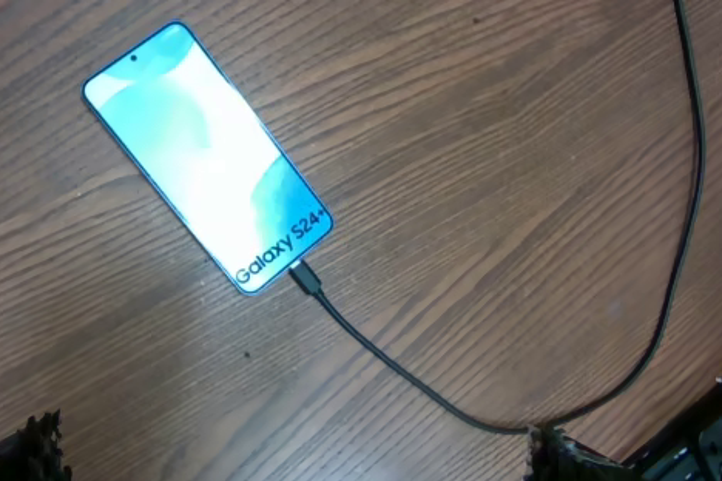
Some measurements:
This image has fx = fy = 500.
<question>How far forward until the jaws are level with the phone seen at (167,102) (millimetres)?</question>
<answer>Approximately 241 millimetres.</answer>
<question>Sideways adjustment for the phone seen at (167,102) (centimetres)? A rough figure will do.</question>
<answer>Left 8 centimetres.</answer>
